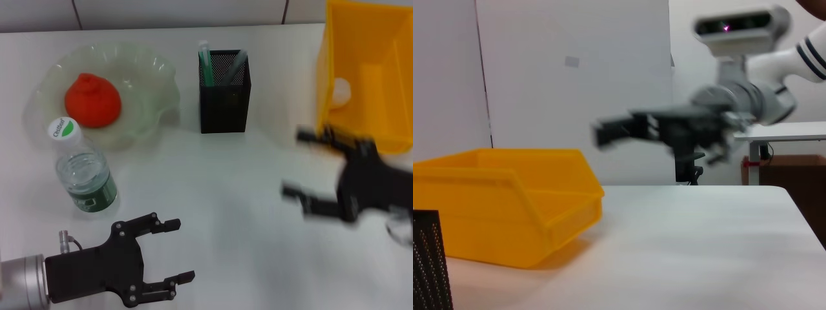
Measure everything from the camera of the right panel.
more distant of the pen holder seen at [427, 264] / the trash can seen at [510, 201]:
the trash can
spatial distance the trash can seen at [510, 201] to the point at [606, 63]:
44.8cm
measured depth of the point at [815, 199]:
216.7cm
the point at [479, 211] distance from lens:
45.7cm
